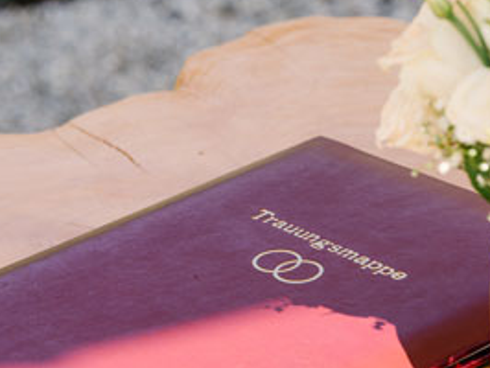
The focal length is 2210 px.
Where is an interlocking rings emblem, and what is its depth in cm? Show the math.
Position in the image: (288, 265)
Opposite edges: (253, 258), (323, 273)
Size in the image = √((323 - 253)² + (273 - 258)²) = 72 px
True size ≈ 3.8 cm
Depth = focal length · true size / size in the image = 2210 · 3.8 / 72 = 116.6 cm
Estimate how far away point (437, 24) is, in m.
0.962
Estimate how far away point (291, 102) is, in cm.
148.6
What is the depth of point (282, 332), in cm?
112.6
